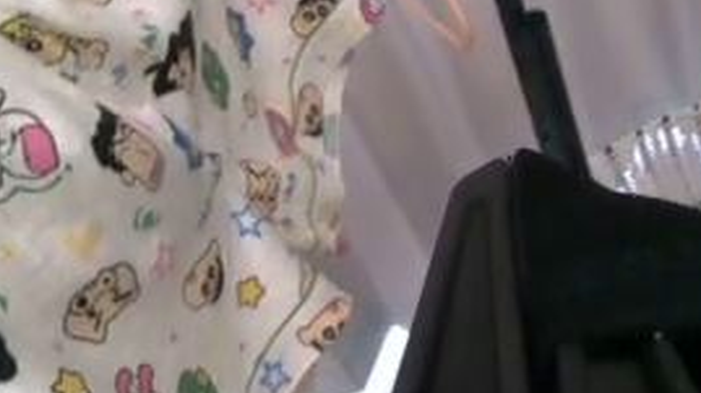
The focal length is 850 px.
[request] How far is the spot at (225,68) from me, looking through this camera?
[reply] 67.4 centimetres
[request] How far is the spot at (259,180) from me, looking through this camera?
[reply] 67.9 centimetres
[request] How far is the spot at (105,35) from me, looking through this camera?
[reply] 52.3 centimetres
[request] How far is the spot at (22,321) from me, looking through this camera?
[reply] 45.1 centimetres
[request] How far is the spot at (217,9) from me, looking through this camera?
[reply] 68.2 centimetres
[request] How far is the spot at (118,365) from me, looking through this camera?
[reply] 51.5 centimetres
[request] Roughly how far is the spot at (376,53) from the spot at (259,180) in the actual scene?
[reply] 53.2 centimetres
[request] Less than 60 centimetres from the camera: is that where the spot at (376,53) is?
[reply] no
